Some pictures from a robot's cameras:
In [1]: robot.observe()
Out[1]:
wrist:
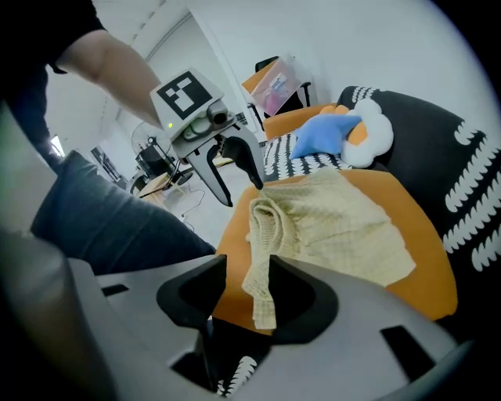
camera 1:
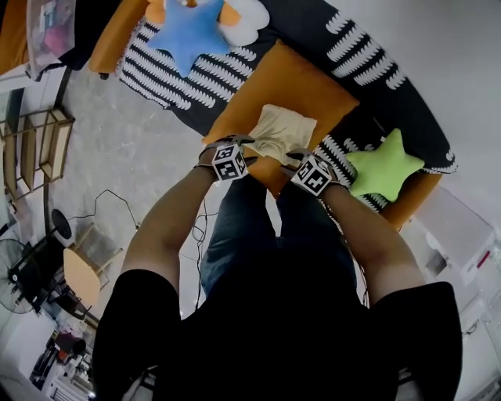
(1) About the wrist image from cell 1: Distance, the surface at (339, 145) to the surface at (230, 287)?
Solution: 56.8 centimeters
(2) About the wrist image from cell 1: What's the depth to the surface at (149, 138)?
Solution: 189.5 centimeters
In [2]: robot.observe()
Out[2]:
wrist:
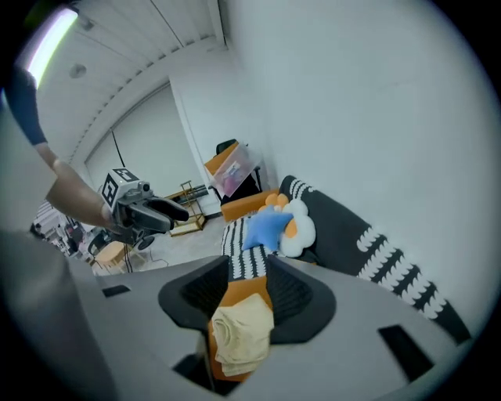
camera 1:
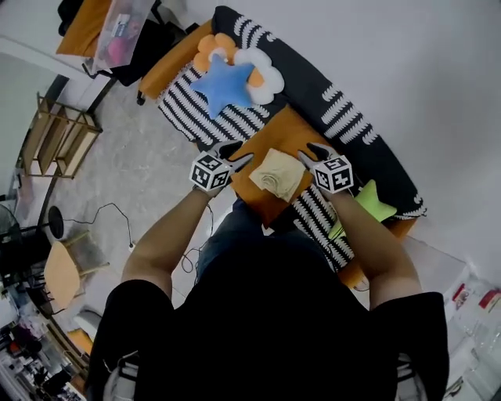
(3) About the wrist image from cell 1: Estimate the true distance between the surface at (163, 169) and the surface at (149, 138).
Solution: 76.3 centimeters
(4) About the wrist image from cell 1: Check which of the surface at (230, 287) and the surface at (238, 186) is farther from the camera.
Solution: The surface at (238, 186)
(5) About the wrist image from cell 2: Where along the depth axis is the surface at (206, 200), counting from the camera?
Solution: 206.5 centimeters
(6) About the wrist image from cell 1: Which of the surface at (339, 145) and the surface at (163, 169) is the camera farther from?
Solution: The surface at (163, 169)
